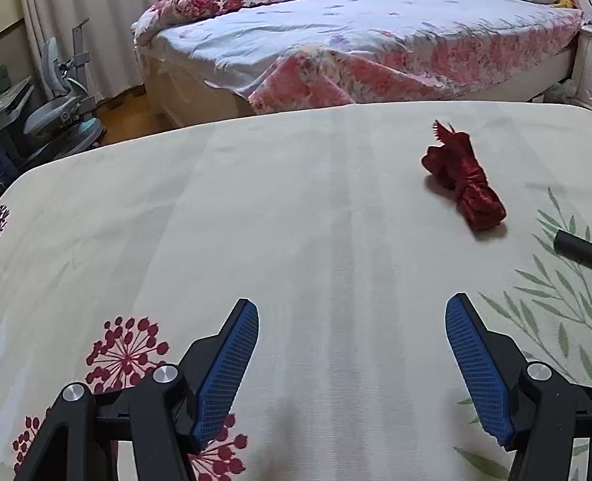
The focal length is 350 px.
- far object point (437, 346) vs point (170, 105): Point (170, 105).
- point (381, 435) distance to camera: 0.12 metres.
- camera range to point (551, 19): 0.87 metres.
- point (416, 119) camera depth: 0.28 metres.
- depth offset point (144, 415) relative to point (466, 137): -0.12 metres.
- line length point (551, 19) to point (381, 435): 1.55 metres.
